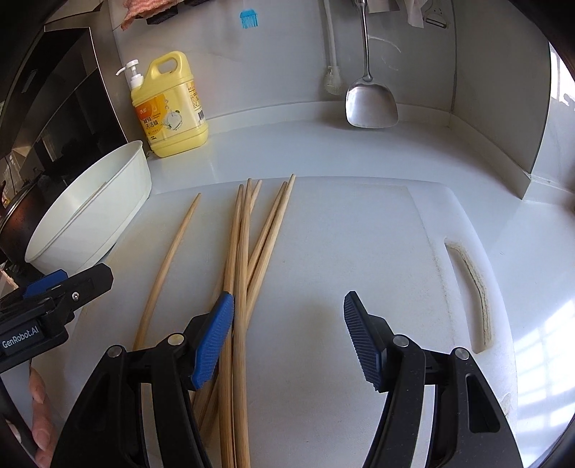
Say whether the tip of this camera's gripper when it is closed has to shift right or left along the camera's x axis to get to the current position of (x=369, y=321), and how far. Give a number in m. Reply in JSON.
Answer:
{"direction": "right", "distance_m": 0.033}

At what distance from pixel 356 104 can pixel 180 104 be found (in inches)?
12.58

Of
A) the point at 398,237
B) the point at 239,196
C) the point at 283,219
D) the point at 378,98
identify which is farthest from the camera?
the point at 378,98

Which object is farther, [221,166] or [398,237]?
[221,166]

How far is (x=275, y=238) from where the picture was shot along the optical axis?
17.2 cm

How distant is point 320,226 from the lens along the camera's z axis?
0.589ft

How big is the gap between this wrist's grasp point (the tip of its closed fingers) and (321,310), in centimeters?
2.0

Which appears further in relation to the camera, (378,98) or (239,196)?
(378,98)

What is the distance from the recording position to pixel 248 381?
109mm

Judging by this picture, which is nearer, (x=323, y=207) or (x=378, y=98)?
(x=323, y=207)

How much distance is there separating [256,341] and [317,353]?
3.7 cm

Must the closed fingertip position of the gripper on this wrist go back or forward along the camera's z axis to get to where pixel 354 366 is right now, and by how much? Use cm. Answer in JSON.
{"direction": "back", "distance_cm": 2.2}

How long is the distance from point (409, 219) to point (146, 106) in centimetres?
48.0

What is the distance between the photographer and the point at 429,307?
0.120 m

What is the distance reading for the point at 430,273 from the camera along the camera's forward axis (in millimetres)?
136

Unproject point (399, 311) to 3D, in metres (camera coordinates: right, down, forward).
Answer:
(0.070, 0.041, 0.124)

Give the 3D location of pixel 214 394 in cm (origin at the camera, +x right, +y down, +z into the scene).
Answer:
(-4.3, 8.6, 10.2)

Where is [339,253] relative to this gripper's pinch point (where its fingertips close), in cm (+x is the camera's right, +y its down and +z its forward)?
(3.5, -3.1, 3.0)

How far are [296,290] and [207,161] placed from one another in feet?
0.939

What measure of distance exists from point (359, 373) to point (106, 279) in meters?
0.166

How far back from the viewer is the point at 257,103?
1.287 feet

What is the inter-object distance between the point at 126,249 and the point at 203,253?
0.381 feet

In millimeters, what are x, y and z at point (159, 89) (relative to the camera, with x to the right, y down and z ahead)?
(-243, -291, 281)

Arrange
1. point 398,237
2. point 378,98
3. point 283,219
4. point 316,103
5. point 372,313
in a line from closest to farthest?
point 372,313, point 398,237, point 283,219, point 378,98, point 316,103

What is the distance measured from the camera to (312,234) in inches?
6.87

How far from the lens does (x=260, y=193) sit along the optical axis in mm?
219

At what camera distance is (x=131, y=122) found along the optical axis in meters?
0.369
